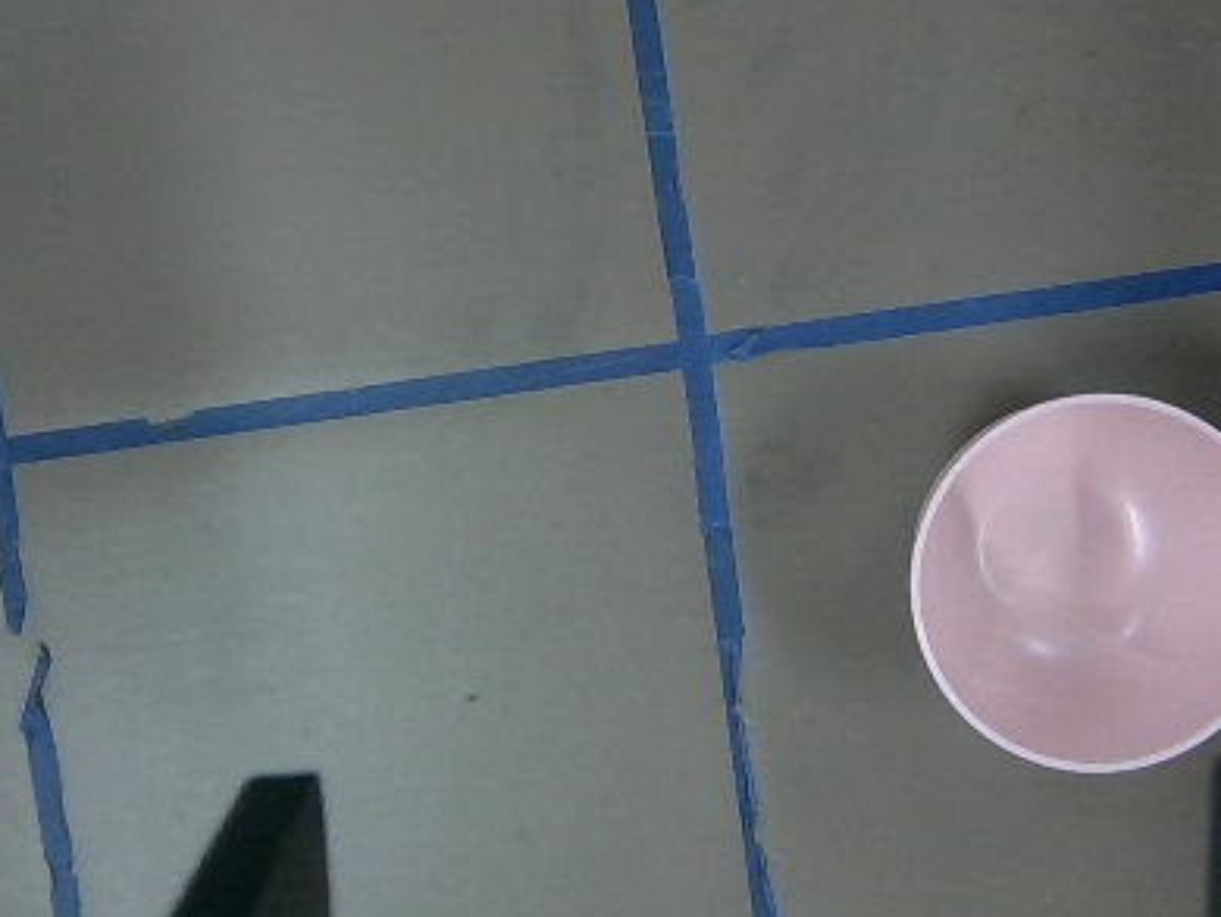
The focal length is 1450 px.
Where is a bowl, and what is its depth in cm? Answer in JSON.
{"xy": [1100, 568], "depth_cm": 50.4}
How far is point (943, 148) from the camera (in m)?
0.499
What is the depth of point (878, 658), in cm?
51.0
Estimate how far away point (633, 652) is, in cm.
50.8
